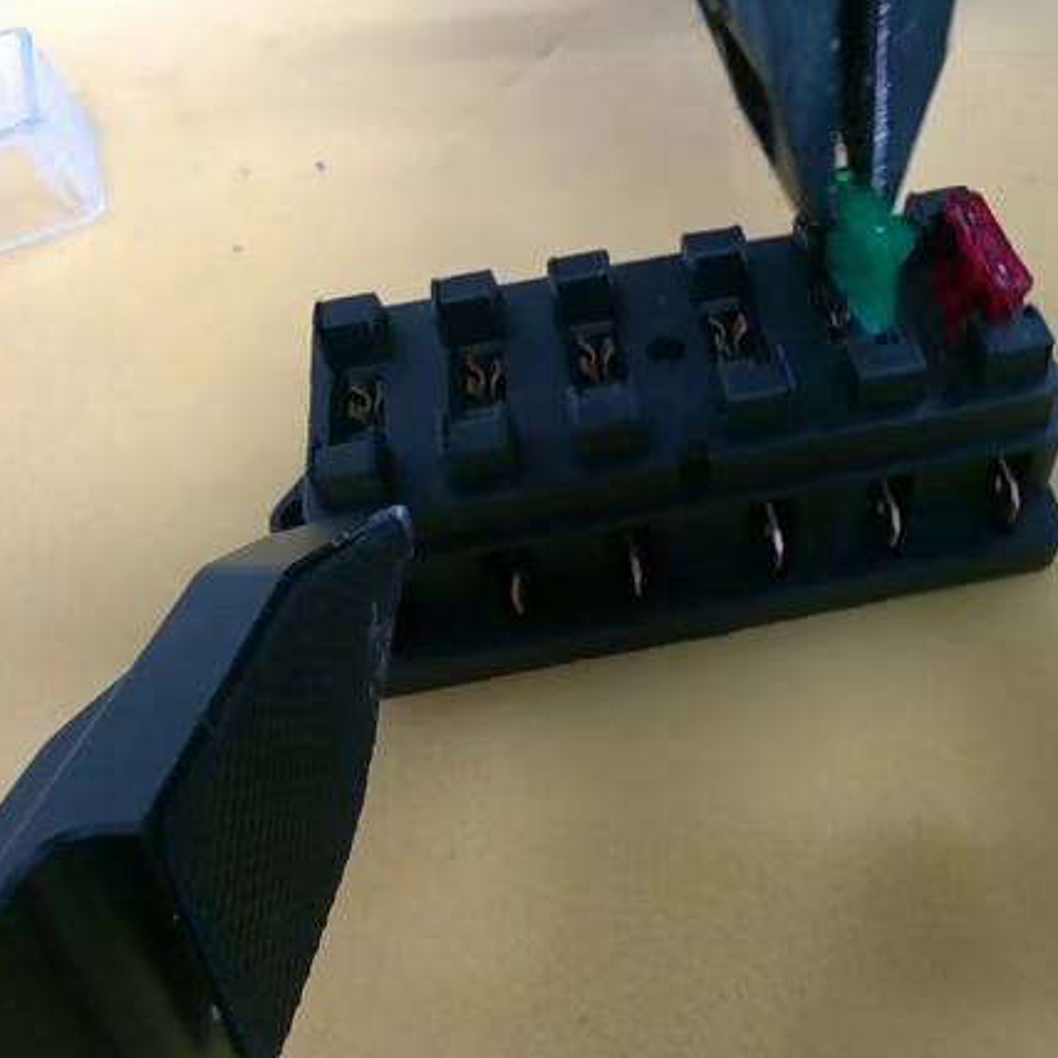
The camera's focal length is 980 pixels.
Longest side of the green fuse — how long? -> ~14 mm
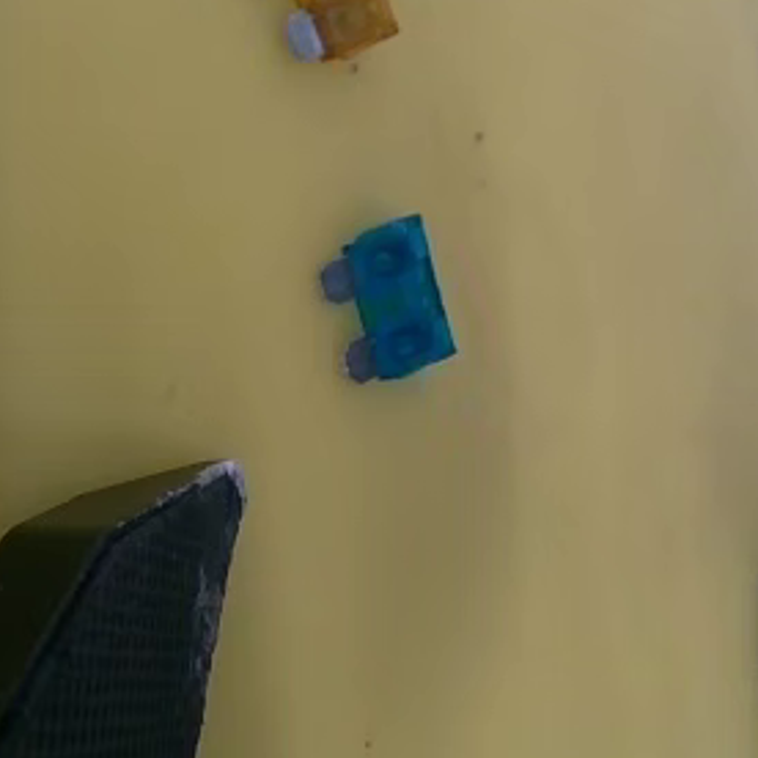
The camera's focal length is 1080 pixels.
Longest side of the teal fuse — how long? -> ~17 mm
